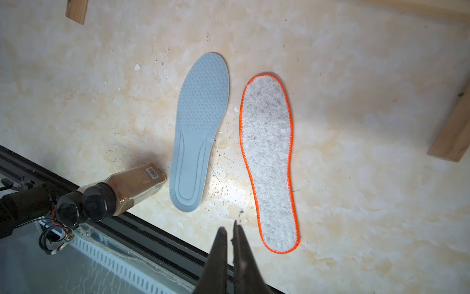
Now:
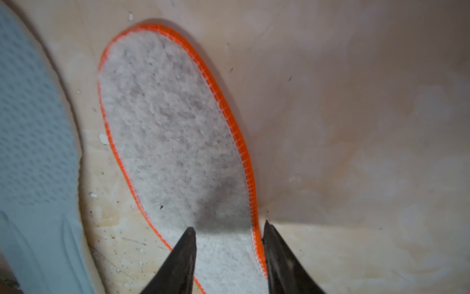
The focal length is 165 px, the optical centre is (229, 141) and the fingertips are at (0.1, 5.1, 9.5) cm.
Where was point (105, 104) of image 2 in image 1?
[243, 96]
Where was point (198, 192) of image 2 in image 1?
[269, 136]
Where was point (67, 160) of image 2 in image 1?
[219, 113]
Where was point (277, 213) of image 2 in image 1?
[301, 157]
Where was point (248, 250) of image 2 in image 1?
[283, 171]
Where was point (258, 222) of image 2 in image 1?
[291, 158]
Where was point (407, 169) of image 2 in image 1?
[362, 148]
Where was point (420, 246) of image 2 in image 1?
[370, 192]
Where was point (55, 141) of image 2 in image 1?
[218, 105]
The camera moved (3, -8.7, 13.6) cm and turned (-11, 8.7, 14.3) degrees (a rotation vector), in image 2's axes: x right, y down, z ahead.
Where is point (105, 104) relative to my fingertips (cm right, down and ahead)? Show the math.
Same point in image 1: (243, 96)
Lens distortion: small
Without the rotation = (243, 96) rotated by (11, -8.7, -14.3) degrees = (202, 61)
Parallax in x = 202 - 105 = 97 px
Pixels from centre = 202 - 229 = -27 px
Depth = (focal length * move right - pixels from centre * move ahead) / parallax = (165 * 3 - (-27) * 13.6) / 97 = (495 - (-367.2)) / 97 = 862.2 / 97 = 8.9 cm
Right of the camera = (x - centre x) * depth / focal length = (105 - 229) * 8.9 / 165 = -6.7 cm
Down from the camera = (y - centre y) * depth / focal length = (104 - 141) * 8.9 / 165 = -2.0 cm
From the fingertips = (right, down, depth) - fingertips = (-6.7, -2.0, 8.9) - (0.1, 5.1, 9.5) = (-6.8, -7.1, -0.6) cm
Would closing now pinch that exact spot? no
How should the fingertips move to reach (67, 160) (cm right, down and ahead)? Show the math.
Same point in image 1: (219, 113)
Lens distortion: small
Without the rotation = (219, 113) rotated by (11, -8.7, -14.3) degrees = (181, 85)
Parallax in x = 181 - 67 = 114 px
Pixels from centre = 181 - 229 = -48 px
Depth = (focal length * move right - pixels from centre * move ahead) / parallax = (165 * 3 - (-48) * 13.6) / 114 = (495 - (-652.8)) / 114 = 1147.8 / 114 = 10.1 cm
Right of the camera = (x - centre x) * depth / focal length = (67 - 229) * 10.1 / 165 = -9.9 cm
Down from the camera = (y - centre y) * depth / focal length = (160 - 141) * 10.1 / 165 = 1.2 cm
From the fingertips = (right, down, depth) - fingertips = (-9.9, 1.2, 10.1) - (0.1, 5.1, 9.5) = (-10.0, -3.9, 0.6) cm
Would closing now pinch that exact spot? no
